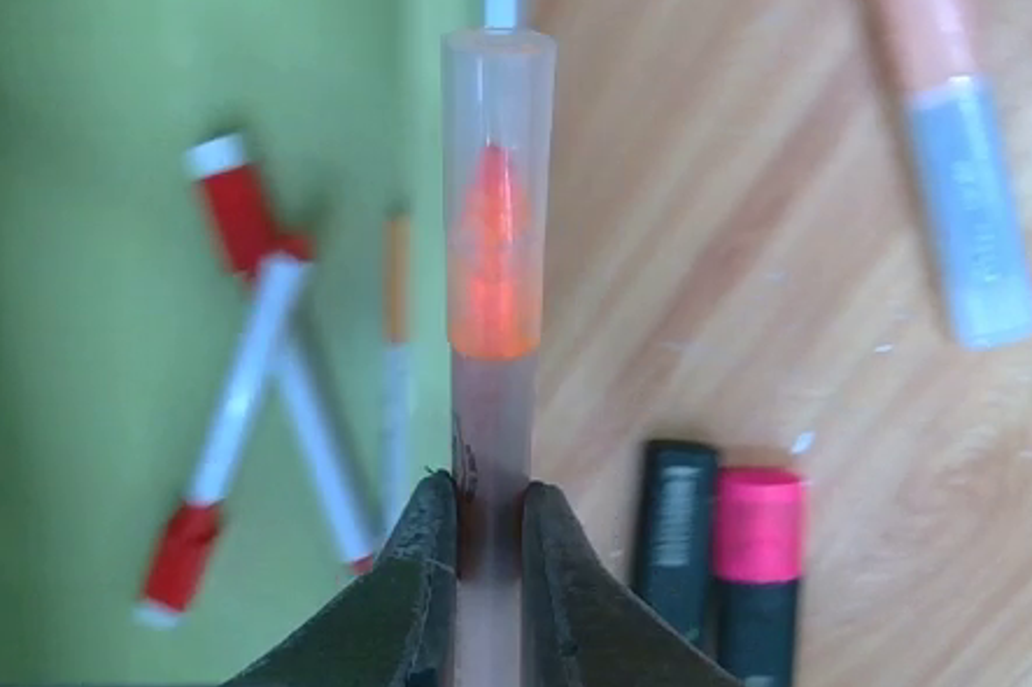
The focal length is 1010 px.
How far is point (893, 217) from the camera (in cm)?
29.8
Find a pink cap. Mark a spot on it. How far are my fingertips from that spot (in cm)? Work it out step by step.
Where the fingertips would meet: at (493, 498), depth ≈ 14.9 cm
Pink cap: at (762, 492), depth ≈ 30.9 cm
Forward = object depth - fingertip depth = 30.9 - 14.9 = 16.0 cm
Right of the fingertips ≈ 8.1 cm
Down from the fingertips ≈ 1.7 cm
Straight-line distance = sqrt(forward^2 + right^2 + down^2) = sqrt(16.0^2 + 8.1^2 + 1.7^2) = 18.0 cm
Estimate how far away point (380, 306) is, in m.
0.247
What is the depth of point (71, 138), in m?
0.236
